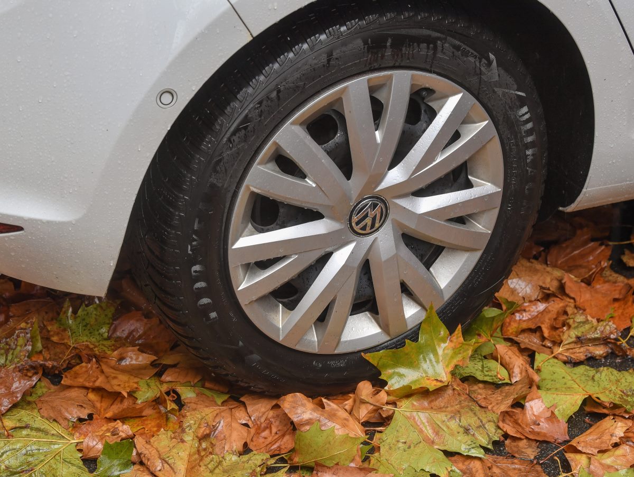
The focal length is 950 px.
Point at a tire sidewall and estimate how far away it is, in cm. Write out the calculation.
Pixel: (273, 111)
Edges: (193, 332), (507, 51)
Apparent size = √((507 − 193)² + (332 − 51)²) = 421 px
Real size ≈ 52.6 cm
Distance = focal length × real size / apparent size = 950 × 52.6 / 421 = 118.7 cm
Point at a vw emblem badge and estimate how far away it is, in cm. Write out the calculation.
Pixel: (368, 216)
Edges: (352, 232), (383, 199)
Apparent size = √((383 − 352)² + (232 − 199)²) = 45 px
Real size ≈ 5.9 cm
Distance = focal length × real size / apparent size = 950 × 5.9 / 45 = 124.6 cm
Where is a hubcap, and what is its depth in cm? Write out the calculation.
Pixel: (364, 210)
Edges: (260, 328), (471, 96)
Apparent size = √((471 − 260)² + (328 − 96)²) = 314 px
Real size ≈ 40.1 cm
Distance = focal length × real size / apparent size = 950 × 40.1 / 314 = 121.3 cm
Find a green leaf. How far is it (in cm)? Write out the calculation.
Pixel: (422, 358)
Edges: (381, 378), (462, 339)
Apparent size = √((462 − 381)² + (378 − 339)²) = 90 px
Real size ≈ 12.2 cm
Distance = focal length × real size / apparent size = 950 × 12.2 / 90 = 128.8 cm
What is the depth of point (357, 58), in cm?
112.2
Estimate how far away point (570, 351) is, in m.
1.434
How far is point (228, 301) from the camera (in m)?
1.175
